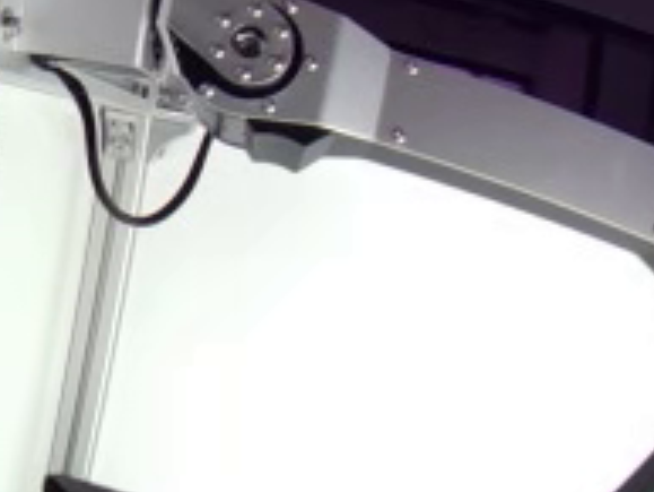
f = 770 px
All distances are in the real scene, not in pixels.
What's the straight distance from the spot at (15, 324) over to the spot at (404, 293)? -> 0.403 meters
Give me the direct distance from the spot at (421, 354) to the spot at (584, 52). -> 2.357 meters
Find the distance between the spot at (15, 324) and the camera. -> 0.503 meters
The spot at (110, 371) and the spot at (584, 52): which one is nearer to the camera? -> the spot at (110, 371)
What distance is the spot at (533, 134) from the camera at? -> 0.330 meters
